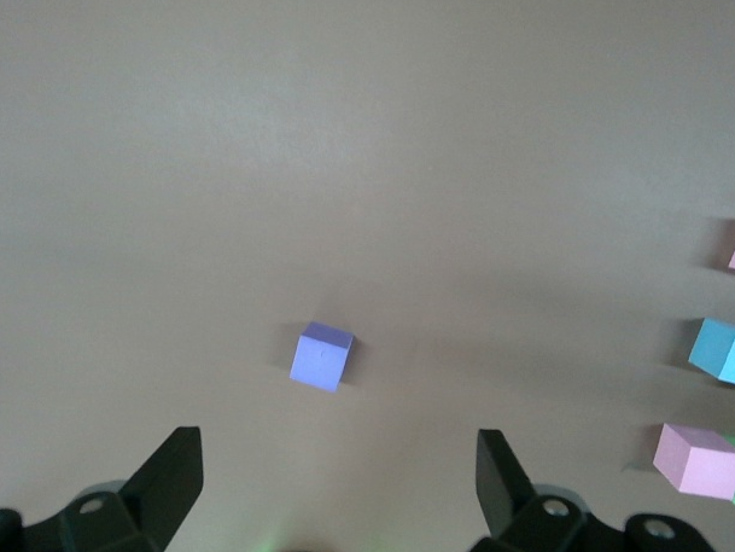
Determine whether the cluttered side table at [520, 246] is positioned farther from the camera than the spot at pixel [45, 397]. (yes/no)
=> This photo doesn't show any cluttered side table.
How much more depth does the purple cube at [322, 356] have than the spot at pixel [114, 506]? Use centimetres.
=> approx. 47 centimeters
